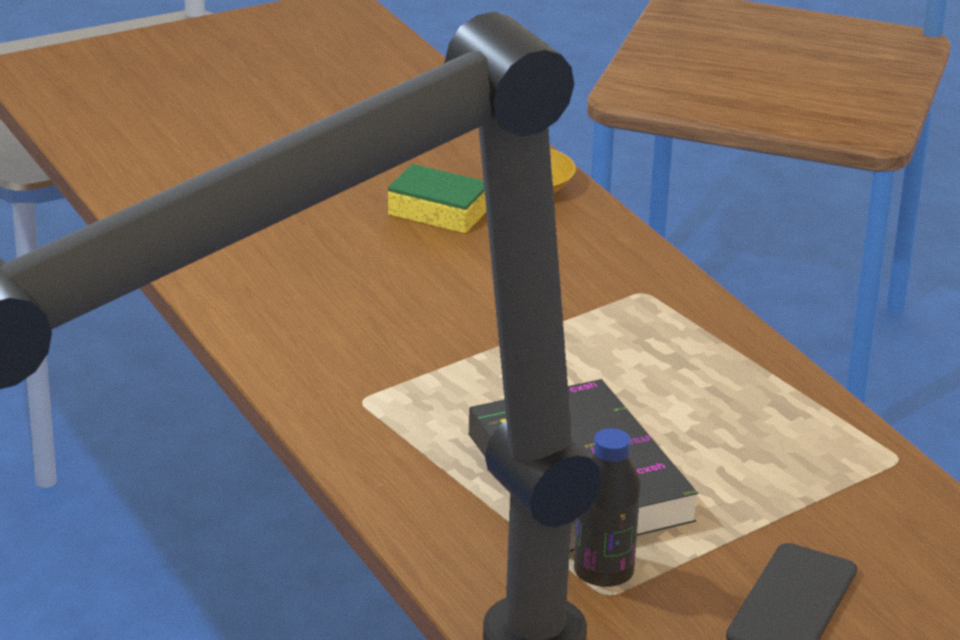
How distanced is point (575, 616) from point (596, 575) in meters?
0.09

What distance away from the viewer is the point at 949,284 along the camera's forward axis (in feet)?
12.42

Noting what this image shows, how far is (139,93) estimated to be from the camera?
113.33 inches

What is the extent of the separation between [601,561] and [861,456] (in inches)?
12.87

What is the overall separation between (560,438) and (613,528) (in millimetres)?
209

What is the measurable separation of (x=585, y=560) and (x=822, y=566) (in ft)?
0.68

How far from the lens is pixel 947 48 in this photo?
344.6 cm

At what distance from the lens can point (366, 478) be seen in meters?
2.22

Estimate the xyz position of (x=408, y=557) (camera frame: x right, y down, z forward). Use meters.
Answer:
(-0.062, 0.207, 2.120)

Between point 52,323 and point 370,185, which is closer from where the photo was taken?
point 52,323

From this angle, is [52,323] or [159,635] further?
[159,635]

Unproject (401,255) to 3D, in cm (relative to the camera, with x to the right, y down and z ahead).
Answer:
(-8.3, -6.8, 256.8)

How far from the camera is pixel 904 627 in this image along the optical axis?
205.5cm

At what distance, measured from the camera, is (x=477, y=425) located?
2254 millimetres

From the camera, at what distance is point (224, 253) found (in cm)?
256.2

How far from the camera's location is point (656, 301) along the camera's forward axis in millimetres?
2499
